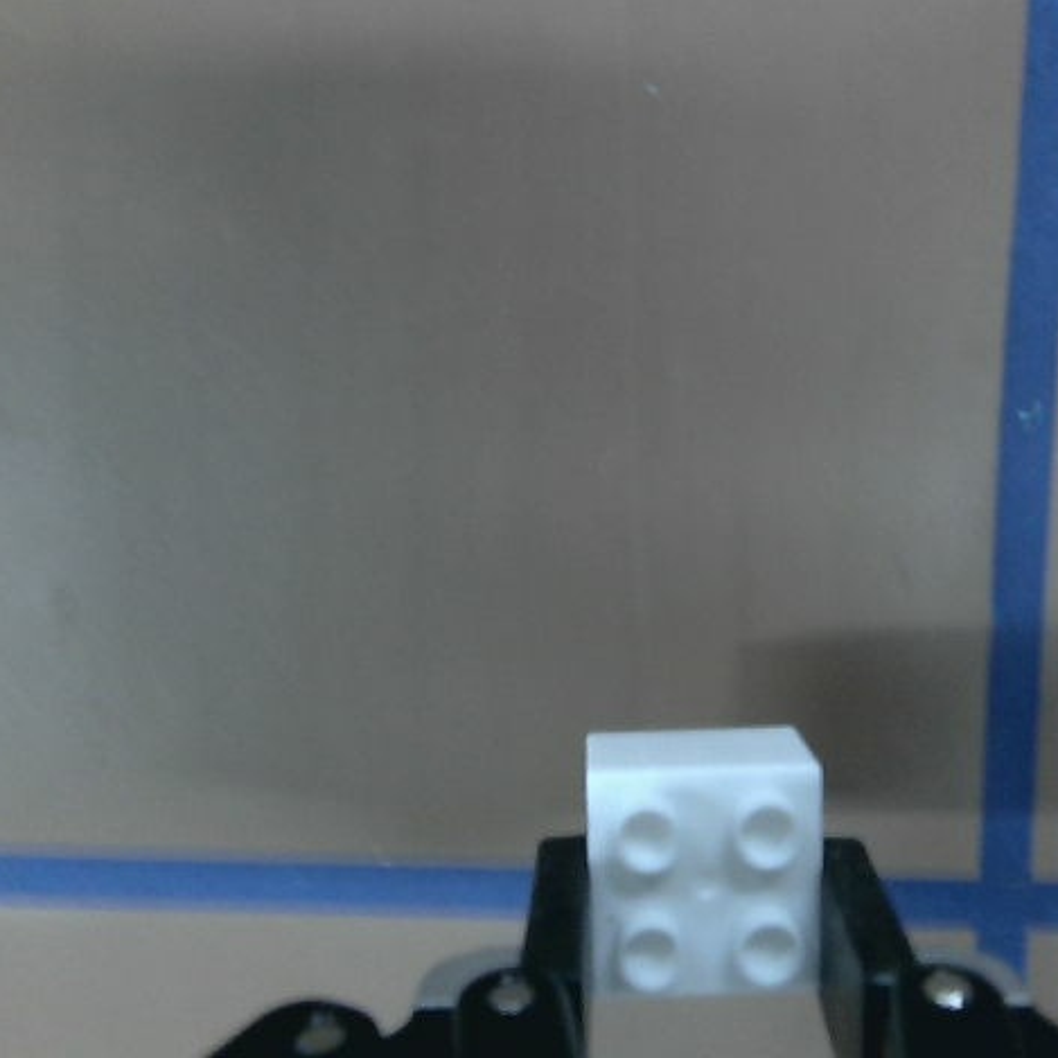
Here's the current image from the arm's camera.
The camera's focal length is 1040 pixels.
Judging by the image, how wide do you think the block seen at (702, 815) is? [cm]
3.3 cm

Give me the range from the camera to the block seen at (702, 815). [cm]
15.1 cm

